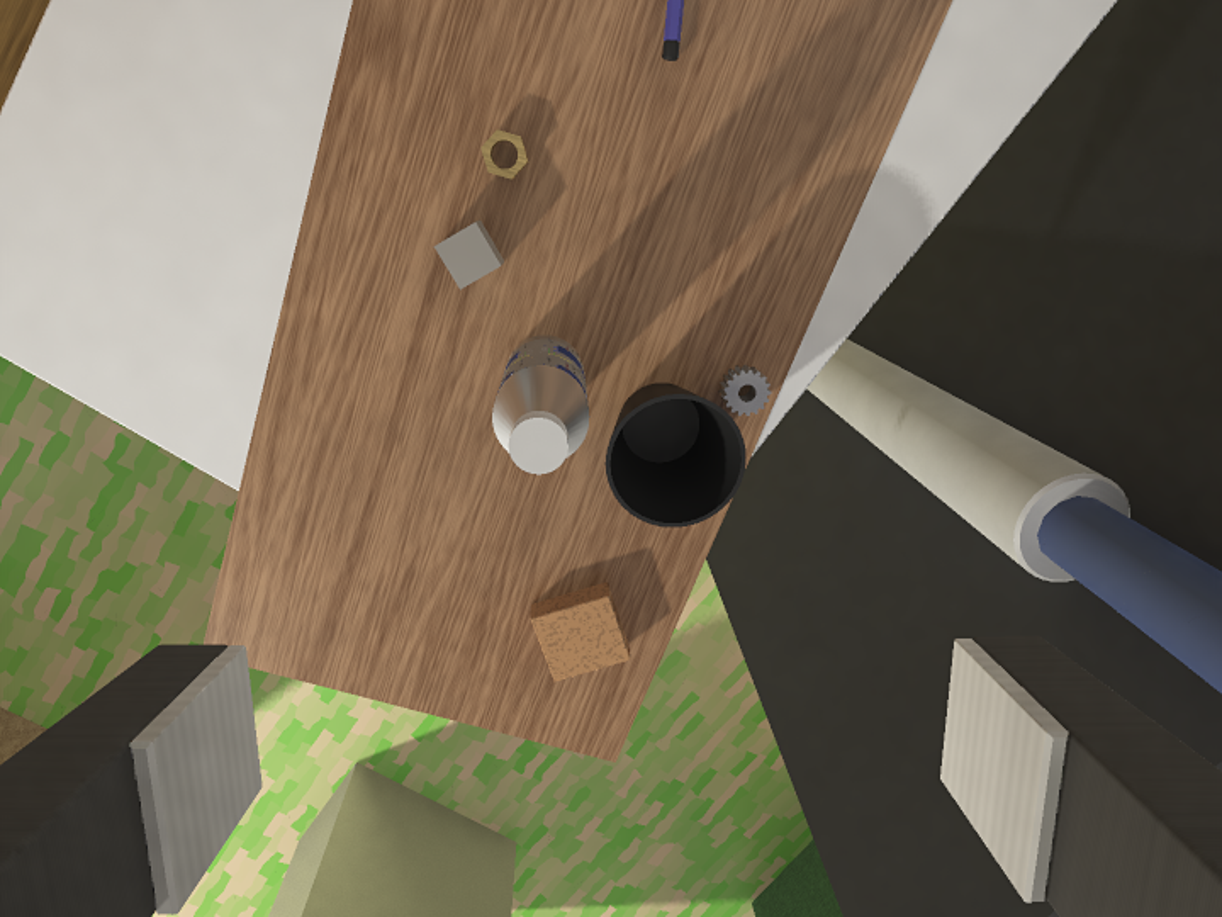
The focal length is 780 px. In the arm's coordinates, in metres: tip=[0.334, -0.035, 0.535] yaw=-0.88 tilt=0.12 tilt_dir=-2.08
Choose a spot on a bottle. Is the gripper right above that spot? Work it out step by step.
Bottle: at (542, 405)
Spot straight below the gripper: (570, 290)
Gap right in the image ≈ -0.017 m
Gap up in the image ≈ -0.041 m
Image right, in the arm's axes = (cos(yaw), sin(yaw)) = (cos(-0.88), sin(-0.88)) = (0.637, -0.771)
Image up, in the arm's axes = (-sin(yaw), cos(yaw)) = (0.771, 0.637)
Move = gap right * image right + gap up * image up = -0.017 * (0.637, -0.771) + (-0.041) * (0.771, 0.637) = (-0.042, -0.013) m
Goal = tip + move = (0.334, -0.035) + (-0.042, -0.013) = (0.292, -0.048) m
Distance to move = sqrt((-0.042)^2 + (-0.013)^2) = 0.044 m
Lined up (within 0.02 m)? 0.044 >= 0.02, so no
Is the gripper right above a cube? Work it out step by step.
Cube: at (469, 253)
Spot straight below the gripper: (570, 290)
Gap right in the image ≈ -0.064 m
Gap up in the image ≈ 0.027 m
Image right, in the arm's axes = (cos(yaw), sin(yaw)) = (cos(-0.88), sin(-0.88)) = (0.637, -0.771)
Image up, in the arm's axes = (-sin(yaw), cos(yaw)) = (0.771, 0.637)
Move = gap right * image right + gap up * image up = -0.064 * (0.637, -0.771) + 0.027 * (0.771, 0.637) = (-0.020, 0.067) m
Goal = tip + move = (0.334, -0.035) + (-0.020, 0.067) = (0.314, 0.032) m
Distance to move = sqrt((-0.020)^2 + 0.067^2) = 0.070 m
Lined up (within 0.02 m)? 0.070 >= 0.02, so no
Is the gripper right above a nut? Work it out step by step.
Nut: at (489, 150)
Spot straight below the gripper: (570, 290)
Gap right in the image ≈ -0.050 m
Gap up in the image ≈ 0.088 m
Image right, in the arm's axes = (cos(yaw), sin(yaw)) = (cos(-0.88), sin(-0.88)) = (0.637, -0.771)
Image up, in the arm's axes = (-sin(yaw), cos(yaw)) = (0.771, 0.637)
Move = gap right * image right + gap up * image up = -0.050 * (0.637, -0.771) + 0.088 * (0.771, 0.637) = (0.036, 0.095) m
Goal = tip + move = (0.334, -0.035) + (0.036, 0.095) = (0.370, 0.060) m
Distance to move = sqrt(0.036^2 + 0.095^2) = 0.102 m
Lined up (within 0.02 m)? 0.102 >= 0.02, so no
